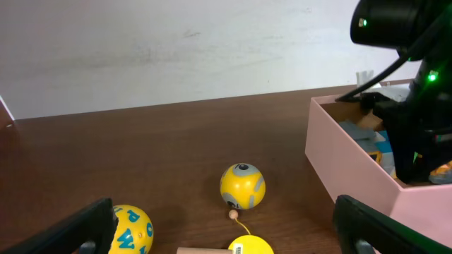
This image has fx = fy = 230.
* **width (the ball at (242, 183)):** 54 millimeters.
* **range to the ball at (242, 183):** 270 millimeters.
